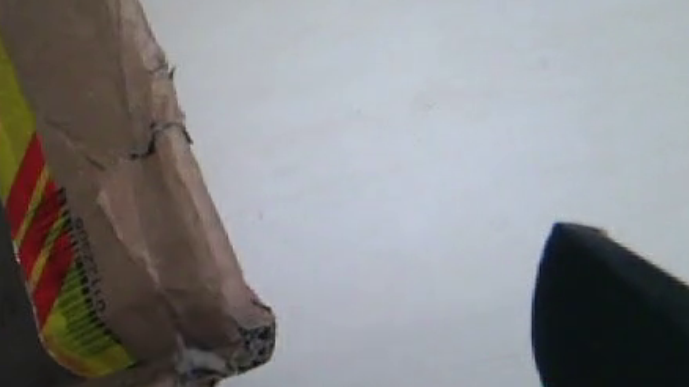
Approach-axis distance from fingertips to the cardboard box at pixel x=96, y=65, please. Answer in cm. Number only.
8.8
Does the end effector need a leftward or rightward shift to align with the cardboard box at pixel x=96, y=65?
left
